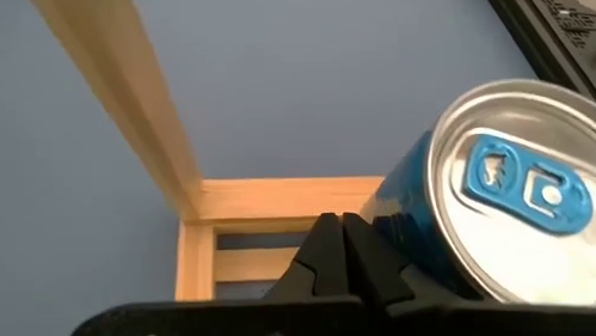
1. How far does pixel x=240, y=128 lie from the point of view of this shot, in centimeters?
23.0 cm
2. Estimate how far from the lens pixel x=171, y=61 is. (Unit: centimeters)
24.8 cm
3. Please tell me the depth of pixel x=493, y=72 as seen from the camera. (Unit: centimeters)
26.0 cm
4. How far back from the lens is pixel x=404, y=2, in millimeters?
290 mm
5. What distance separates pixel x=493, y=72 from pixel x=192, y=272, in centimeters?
22.9 cm
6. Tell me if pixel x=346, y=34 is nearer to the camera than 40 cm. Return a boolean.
True
